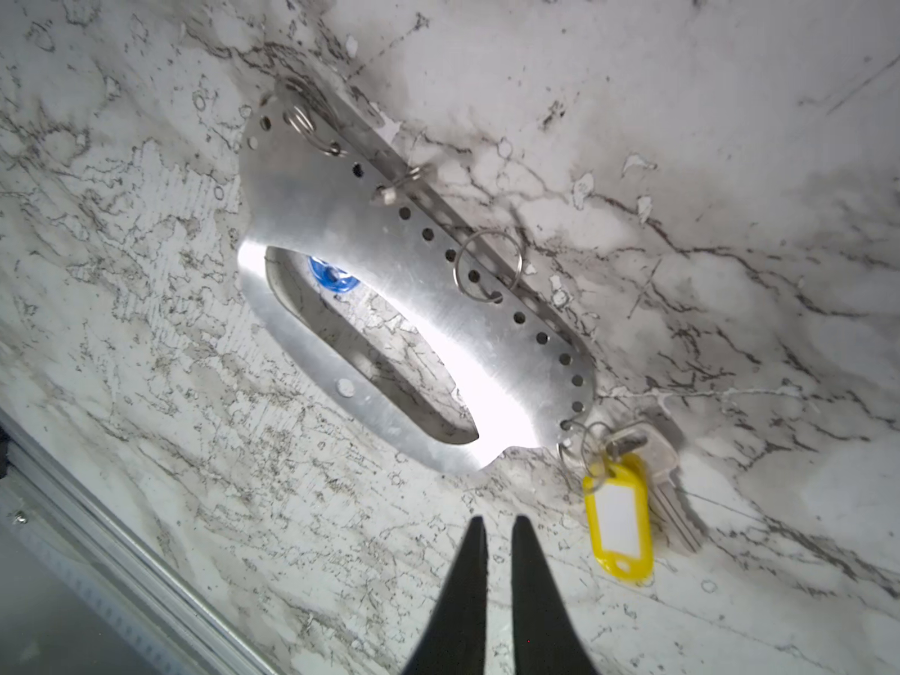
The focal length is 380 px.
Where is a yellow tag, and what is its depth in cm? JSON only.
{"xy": [616, 507], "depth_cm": 13.4}
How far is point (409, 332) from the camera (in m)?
0.148
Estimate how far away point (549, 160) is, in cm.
11.5
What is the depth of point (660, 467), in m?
0.134
